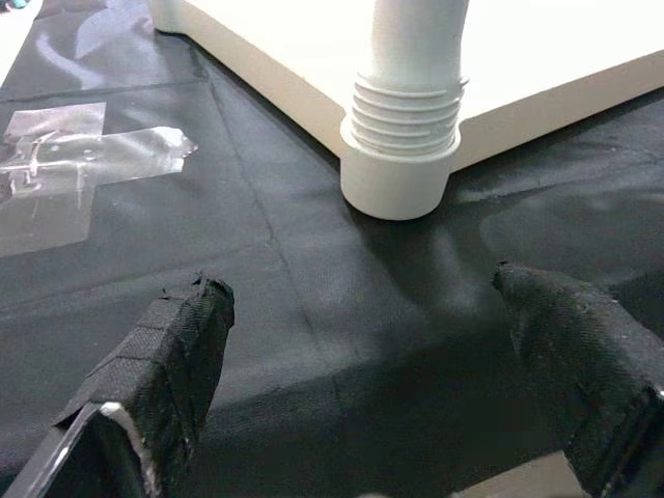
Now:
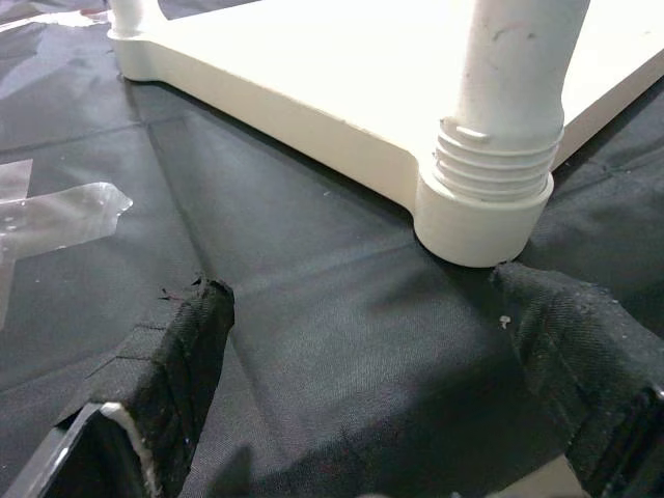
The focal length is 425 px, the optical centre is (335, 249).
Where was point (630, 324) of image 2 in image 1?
on the gripper
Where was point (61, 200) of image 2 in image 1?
[133, 139]
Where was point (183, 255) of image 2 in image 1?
[243, 195]
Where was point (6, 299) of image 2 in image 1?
[88, 216]
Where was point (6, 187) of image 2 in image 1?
[84, 124]
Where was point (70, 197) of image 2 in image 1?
[140, 137]
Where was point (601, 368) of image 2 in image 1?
on the gripper
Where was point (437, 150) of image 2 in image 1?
moved
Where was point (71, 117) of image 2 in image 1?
[139, 68]
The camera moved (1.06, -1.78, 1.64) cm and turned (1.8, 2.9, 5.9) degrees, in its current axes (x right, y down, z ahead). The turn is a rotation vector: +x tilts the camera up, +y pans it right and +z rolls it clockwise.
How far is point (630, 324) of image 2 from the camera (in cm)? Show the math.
In image 1: it moves with the camera, so can't triangulate
Estimated depth ≈ 7.2 cm
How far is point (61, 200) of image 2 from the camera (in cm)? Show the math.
In image 1: (133, 139)
Lens distortion: small
Without the rotation = (133, 139) rotated by (-1.8, -2.9, -5.9) degrees = (98, 173)
Parallax in x = 98 - 61 = 37 px
Pixels from centre = 98 - 335 = -237 px
Depth = (focal length * move right - pixels from centre * move ahead) / parallax = (425 * 1.06 - (-237) * 1.64) / 37 = (450.5 - (-388.68)) / 37 = 839.18 / 37 = 22.7 cm
